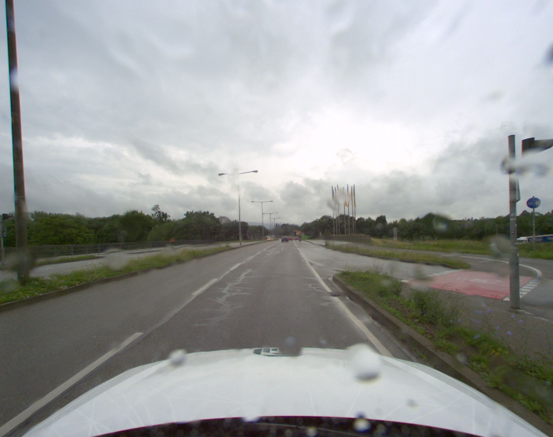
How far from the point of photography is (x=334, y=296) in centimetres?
726

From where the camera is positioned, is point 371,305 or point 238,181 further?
point 238,181

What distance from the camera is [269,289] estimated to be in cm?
818

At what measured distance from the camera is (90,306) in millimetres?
6515

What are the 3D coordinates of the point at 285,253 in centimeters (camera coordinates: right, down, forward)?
(68, 289, 2459)

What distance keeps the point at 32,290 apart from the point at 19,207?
6.94ft

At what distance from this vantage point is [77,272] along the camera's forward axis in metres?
9.03

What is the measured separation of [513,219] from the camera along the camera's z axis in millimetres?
6245

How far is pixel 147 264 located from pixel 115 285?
4719mm

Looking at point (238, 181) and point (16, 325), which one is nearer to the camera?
point (16, 325)

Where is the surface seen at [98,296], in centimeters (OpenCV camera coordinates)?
(-447, 195, 737)

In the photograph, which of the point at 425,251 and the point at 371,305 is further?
the point at 425,251

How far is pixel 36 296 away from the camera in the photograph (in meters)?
6.90

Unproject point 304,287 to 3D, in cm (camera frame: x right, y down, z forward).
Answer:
(79, 196, 850)

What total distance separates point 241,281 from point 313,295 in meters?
3.09

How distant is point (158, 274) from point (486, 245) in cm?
2241

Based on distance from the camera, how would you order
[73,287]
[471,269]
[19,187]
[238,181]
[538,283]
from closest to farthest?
[19,187] → [73,287] → [538,283] → [471,269] → [238,181]

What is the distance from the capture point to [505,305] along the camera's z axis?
618 centimetres

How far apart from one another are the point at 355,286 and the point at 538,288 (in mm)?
5776

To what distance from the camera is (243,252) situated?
2603 centimetres

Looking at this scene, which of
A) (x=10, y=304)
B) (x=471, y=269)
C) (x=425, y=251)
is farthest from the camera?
(x=425, y=251)

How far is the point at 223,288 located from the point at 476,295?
645 centimetres

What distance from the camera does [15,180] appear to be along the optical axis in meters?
7.56
